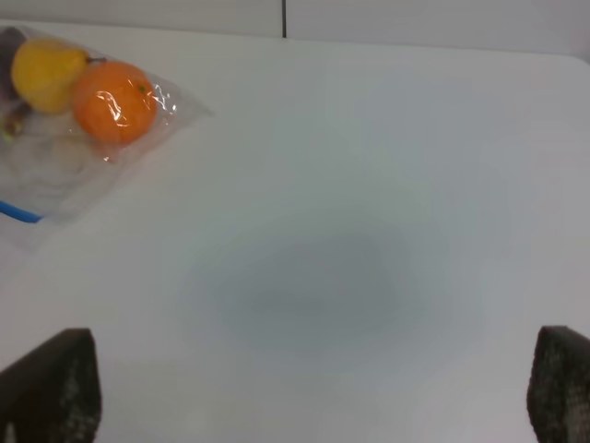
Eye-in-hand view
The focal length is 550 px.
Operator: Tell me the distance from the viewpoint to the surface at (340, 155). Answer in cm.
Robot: 52.4cm from the camera.
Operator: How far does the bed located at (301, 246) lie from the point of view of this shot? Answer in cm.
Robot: This photo doesn't show any bed.
